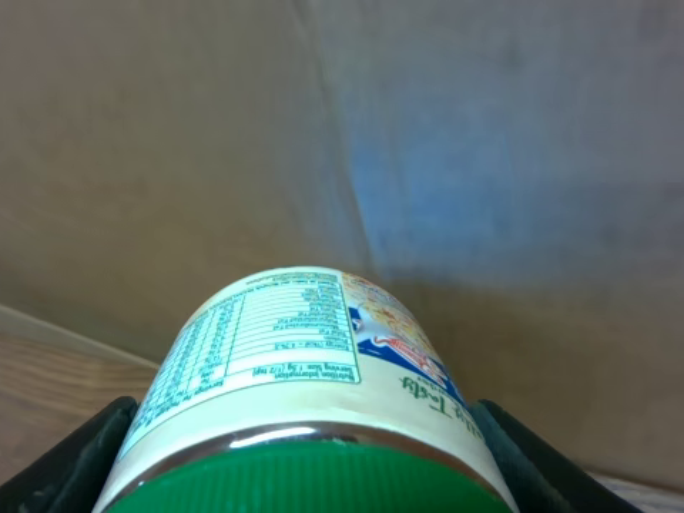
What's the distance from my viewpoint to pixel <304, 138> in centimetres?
14.7 centimetres
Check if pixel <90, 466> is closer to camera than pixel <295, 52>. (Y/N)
Y
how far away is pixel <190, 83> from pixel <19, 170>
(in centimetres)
16.4 centimetres
